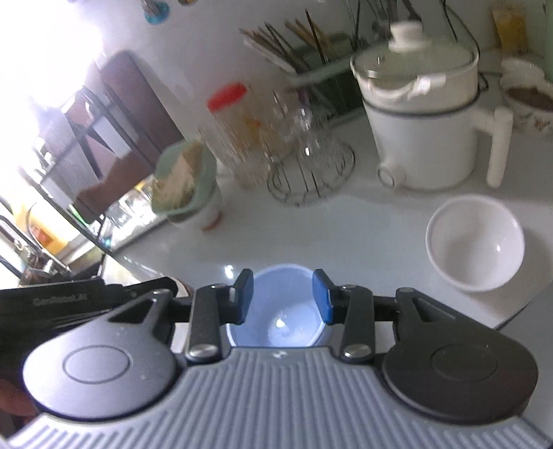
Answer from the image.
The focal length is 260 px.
Question: Which one is deeper in the image, the red-lidded jar at x=231, y=132 or the white electric pot at x=422, y=135?
Answer: the red-lidded jar

Question: Please tell me the depth of the surface at x=176, y=5 as seen from the camera. (in centimeters)
Answer: roughly 38.1 cm

Question: Please report the distance between the lens and the surface at x=313, y=25. (in centimeters)
Answer: roughly 35.2 cm

Question: Depth of the white bowl at x=475, y=241 from the viewer (centimeters)?
Answer: roughly 25.4 cm

Question: Distance of the surface at x=268, y=111 relative to the white bowl at x=475, y=241 (centimeters)?
Answer: roughly 39.3 cm

Question: When you look at this photo, can you tell me which of the two, the surface at x=82, y=123 or the surface at x=338, y=278, is positioned farther away from the camera that took it?
Answer: the surface at x=82, y=123

